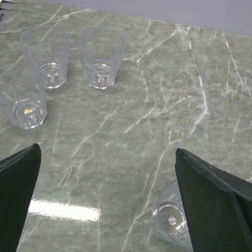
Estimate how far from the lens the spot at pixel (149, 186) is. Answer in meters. 0.394
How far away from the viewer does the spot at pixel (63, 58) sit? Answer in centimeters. 47.4
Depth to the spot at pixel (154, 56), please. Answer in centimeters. 54.0
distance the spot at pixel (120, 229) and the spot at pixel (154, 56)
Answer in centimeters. 37.2
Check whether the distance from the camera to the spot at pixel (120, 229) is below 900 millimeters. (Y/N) Y.
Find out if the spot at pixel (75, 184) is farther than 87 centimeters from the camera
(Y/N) N.
